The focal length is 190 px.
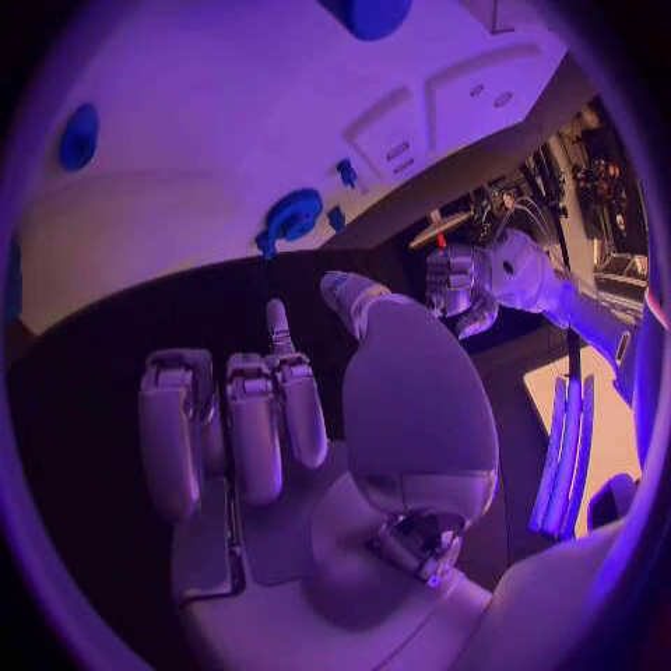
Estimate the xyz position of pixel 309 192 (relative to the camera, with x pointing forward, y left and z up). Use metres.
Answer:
(0.154, 0.020, 0.106)

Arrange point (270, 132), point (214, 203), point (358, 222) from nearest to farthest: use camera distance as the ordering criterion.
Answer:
point (270, 132), point (214, 203), point (358, 222)

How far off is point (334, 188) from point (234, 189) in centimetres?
10.8

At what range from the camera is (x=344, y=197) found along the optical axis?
0.667 ft

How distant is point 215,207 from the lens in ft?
0.355

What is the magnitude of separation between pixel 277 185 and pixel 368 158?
0.260 feet

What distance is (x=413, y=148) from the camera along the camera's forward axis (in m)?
0.139

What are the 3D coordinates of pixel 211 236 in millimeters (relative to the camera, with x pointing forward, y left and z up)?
(134, 102, 68)

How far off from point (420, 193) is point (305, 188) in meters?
0.274

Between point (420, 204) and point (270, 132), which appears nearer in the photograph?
point (270, 132)

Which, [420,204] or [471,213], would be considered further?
[471,213]

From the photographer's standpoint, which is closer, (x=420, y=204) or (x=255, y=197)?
(x=255, y=197)

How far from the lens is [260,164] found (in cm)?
9.8

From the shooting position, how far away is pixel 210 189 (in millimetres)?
90

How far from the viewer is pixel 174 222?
9.1 centimetres

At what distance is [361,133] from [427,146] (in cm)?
9.7

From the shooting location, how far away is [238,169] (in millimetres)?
91

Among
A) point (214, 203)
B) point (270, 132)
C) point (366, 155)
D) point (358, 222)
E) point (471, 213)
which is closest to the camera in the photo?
point (270, 132)

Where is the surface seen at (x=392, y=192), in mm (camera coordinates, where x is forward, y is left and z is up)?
(248, -93, 176)

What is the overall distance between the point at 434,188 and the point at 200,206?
0.391 metres

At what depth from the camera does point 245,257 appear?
20.9 cm

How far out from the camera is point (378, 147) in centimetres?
12.2
